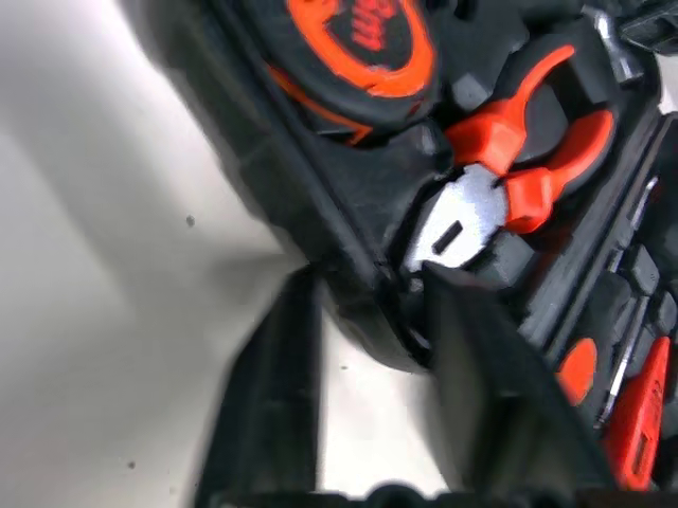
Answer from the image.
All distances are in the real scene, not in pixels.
Checking: how far is the spot at pixel 404,203 from the spot at pixel 30,284? Just about 8.2 centimetres.
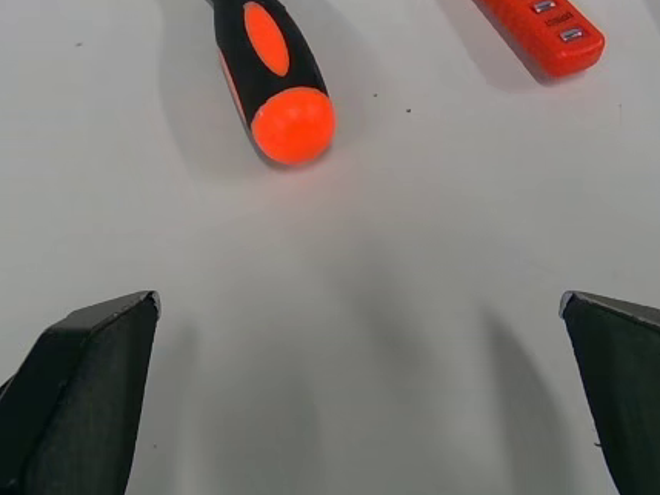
Checking: how far is the spot at pixel 450,294 from the spot at pixel 186,429? Just about 6.5 centimetres.
